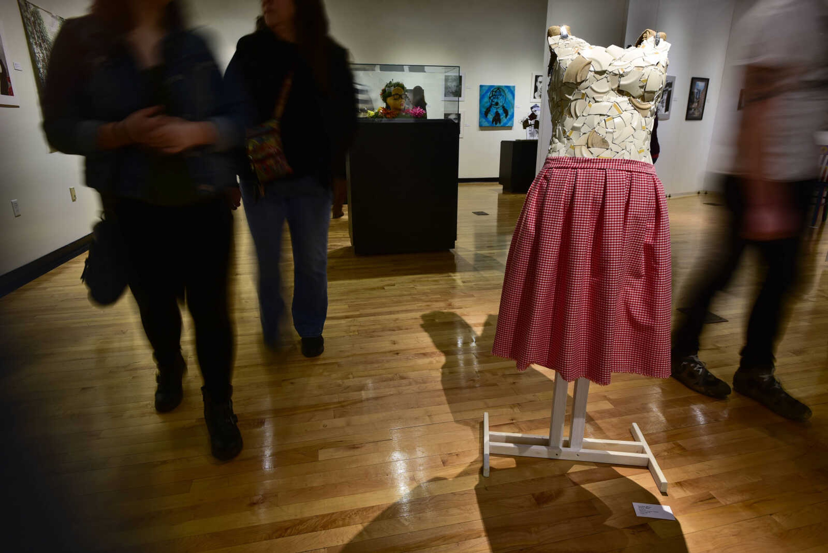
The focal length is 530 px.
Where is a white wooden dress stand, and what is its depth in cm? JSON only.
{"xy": [574, 440], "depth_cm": 168.5}
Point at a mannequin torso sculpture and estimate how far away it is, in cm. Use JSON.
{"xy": [595, 225], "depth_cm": 134.5}
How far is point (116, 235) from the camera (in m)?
0.649
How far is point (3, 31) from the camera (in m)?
0.573
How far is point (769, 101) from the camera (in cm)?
140.0
